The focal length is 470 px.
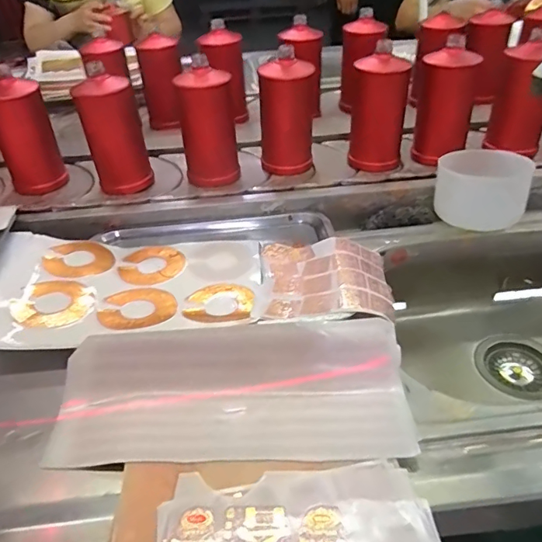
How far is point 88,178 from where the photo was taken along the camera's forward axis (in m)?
0.801

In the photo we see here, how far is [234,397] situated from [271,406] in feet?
0.123

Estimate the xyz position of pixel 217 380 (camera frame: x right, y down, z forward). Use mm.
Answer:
(-52, 106, 455)

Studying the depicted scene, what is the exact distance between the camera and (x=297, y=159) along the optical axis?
31.58 inches

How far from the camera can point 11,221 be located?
2.104 ft

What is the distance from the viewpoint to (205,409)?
0.434 meters

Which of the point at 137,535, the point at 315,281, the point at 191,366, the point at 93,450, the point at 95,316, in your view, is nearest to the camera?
the point at 137,535

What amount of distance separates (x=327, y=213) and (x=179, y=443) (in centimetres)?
44.4

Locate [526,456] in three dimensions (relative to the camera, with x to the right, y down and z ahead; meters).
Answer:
(0.210, 0.152, 0.385)

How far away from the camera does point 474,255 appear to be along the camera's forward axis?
0.699 m

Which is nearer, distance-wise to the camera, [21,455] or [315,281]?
[21,455]

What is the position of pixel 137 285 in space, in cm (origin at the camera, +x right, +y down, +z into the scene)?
(-17.1, 1.8, 60.0)

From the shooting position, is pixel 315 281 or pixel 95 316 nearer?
pixel 95 316

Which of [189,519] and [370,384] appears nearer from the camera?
[189,519]

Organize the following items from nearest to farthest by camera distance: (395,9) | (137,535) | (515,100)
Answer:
(137,535)
(515,100)
(395,9)

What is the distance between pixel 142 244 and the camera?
683 mm

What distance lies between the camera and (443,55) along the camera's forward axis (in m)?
0.731

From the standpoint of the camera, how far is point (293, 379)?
0.449m

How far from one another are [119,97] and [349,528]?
2.104 ft

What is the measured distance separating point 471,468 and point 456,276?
0.408 m

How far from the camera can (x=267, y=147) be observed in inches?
31.55

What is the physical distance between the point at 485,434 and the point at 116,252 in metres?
0.505

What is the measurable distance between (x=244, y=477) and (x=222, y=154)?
1.849ft
